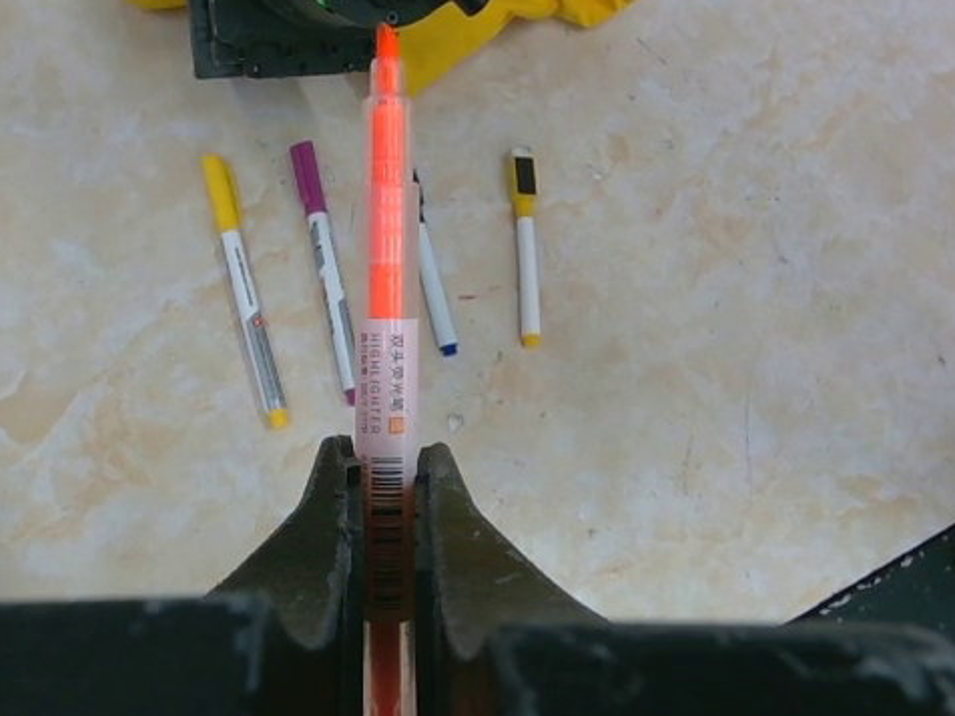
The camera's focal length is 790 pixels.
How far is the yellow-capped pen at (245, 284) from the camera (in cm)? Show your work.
Real size ≈ 14.0 cm
Opposite edges: (213, 155), (280, 426)
Apparent size = √((280 − 213)² + (426 − 155)²) = 279 px
Depth = focal length × real size / apparent size = 790 × 14.0 / 279 = 39.6 cm
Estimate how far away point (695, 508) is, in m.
0.414
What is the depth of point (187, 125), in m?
0.403
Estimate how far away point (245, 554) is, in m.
0.358
